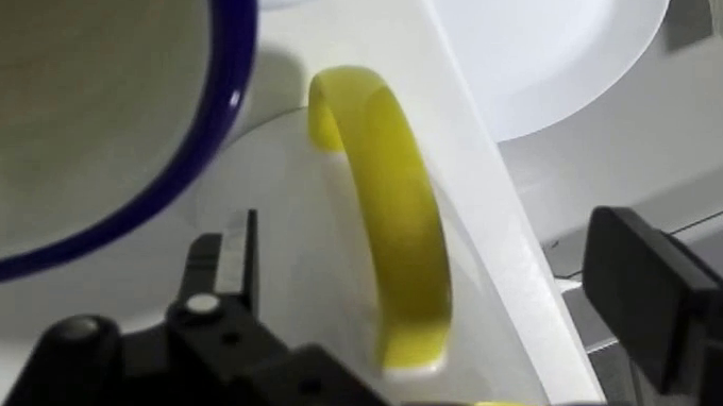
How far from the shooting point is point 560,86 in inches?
20.94

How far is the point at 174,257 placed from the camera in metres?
0.254

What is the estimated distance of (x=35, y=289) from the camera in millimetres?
248

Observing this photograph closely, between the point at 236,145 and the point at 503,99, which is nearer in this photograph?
the point at 236,145

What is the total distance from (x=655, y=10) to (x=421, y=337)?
40.6 centimetres

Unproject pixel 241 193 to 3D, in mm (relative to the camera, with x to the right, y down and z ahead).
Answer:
(-34, -3, 203)

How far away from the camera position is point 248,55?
0.305 ft

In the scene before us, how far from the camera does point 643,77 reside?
56.7 cm

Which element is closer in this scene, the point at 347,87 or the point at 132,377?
the point at 132,377

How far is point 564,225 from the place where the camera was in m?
0.709

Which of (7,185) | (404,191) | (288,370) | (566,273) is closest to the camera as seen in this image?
(288,370)

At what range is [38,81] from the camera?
0.447ft

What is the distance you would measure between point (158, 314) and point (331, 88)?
0.144 m

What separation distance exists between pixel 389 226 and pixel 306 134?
2.43 inches

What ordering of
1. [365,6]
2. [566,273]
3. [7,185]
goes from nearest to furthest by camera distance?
[7,185], [365,6], [566,273]

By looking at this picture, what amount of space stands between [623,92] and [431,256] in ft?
1.546

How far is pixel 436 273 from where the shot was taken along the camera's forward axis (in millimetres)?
151

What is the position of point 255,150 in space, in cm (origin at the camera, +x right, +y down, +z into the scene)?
(-3.1, -1.5, 20.8)

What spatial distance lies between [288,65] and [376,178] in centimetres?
6.2

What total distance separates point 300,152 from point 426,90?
0.049 metres

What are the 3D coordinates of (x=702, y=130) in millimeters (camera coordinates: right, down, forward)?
(281, -63, 642)

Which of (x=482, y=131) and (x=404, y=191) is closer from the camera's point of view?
(x=404, y=191)

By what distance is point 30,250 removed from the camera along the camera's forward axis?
0.111m
